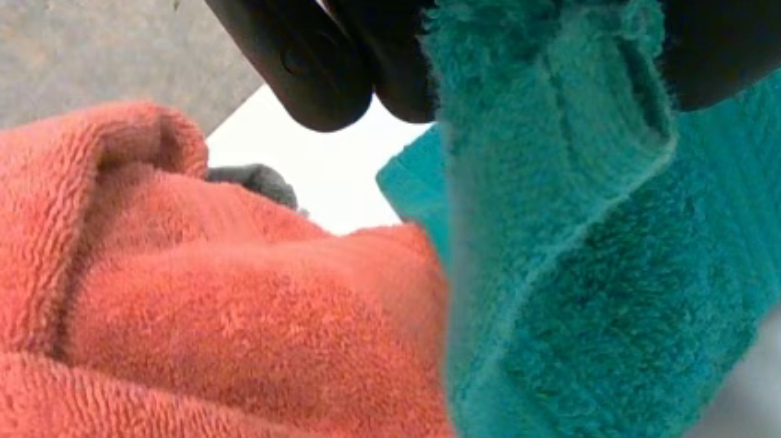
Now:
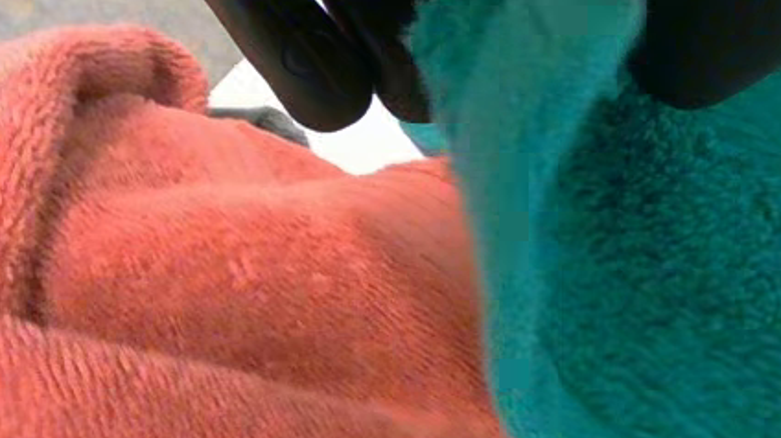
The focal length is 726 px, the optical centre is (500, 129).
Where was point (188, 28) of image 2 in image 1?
[194, 80]
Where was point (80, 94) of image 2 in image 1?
[101, 166]
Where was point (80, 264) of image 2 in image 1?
[98, 314]
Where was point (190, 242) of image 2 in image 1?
[189, 297]
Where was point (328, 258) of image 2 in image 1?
[304, 313]
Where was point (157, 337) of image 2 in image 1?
[158, 376]
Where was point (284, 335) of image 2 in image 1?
[264, 377]
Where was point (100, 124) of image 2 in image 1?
[116, 191]
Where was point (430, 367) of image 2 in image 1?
[385, 406]
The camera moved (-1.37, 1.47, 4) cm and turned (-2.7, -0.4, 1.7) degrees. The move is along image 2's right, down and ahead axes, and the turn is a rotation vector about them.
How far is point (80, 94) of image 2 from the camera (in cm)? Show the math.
In image 1: (101, 166)
Lens distortion: small
With the camera's turn undone = (101, 166) rotated by (2.7, 0.4, -1.7) degrees = (109, 143)
Disparity in y = 143 − 94 = 49 px
Pixels from centre = 143 − 129 = 14 px
Depth = (focal length × move down − pixels from centre × move ahead) / disparity = (726 × 1.47 − 14 × 4) / 49 = (1067.22 − 56) / 49 = 1011.22 / 49 = 20.6 cm
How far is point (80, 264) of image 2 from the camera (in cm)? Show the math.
In image 1: (98, 314)
Lens distortion: small
With the camera's turn undone = (98, 314) rotated by (2.7, 0.4, -1.7) degrees = (114, 289)
Disparity in x = 114 − 80 = 34 px
Pixels from centre = 114 − 500 = -386 px
Depth = (focal length × move right − pixels from centre × move ahead) / disparity = (726 × (-1.37) − (-386) × 4) / 34 = (-994.62 − (-1544)) / 34 = 549.38 / 34 = 16.2 cm
